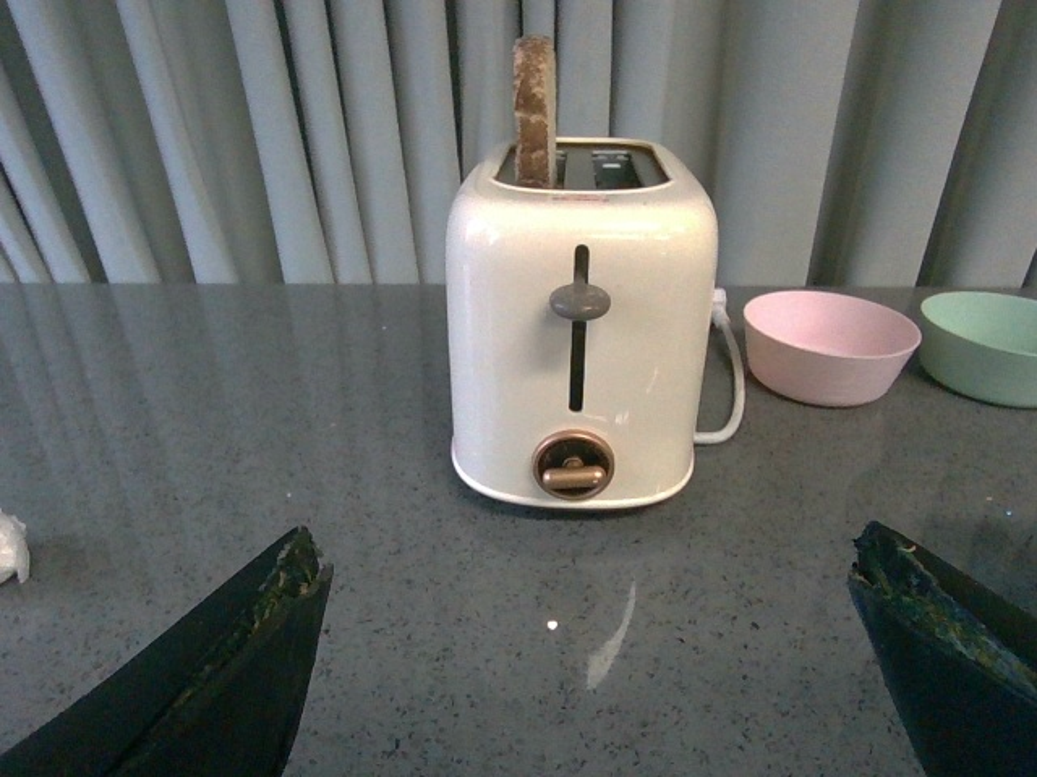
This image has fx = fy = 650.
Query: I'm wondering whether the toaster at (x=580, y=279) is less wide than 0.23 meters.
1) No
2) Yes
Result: 2
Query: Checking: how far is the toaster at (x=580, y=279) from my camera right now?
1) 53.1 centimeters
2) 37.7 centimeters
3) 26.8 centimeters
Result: 3
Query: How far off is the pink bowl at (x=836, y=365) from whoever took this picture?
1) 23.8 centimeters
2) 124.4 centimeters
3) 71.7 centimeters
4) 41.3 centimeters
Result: 4
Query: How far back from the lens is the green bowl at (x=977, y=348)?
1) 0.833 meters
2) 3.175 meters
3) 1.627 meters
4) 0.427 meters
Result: 4
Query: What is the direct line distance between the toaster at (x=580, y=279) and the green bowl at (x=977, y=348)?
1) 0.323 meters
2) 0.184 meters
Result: 1
